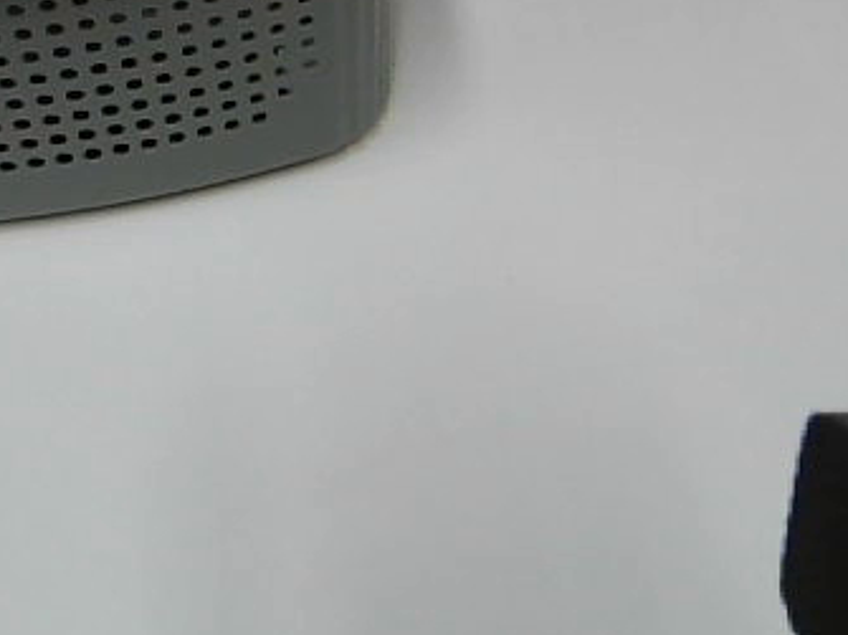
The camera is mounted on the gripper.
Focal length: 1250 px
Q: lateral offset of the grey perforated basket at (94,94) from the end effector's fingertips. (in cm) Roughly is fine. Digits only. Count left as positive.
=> +6
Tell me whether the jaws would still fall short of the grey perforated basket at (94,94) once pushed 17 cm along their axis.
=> Yes
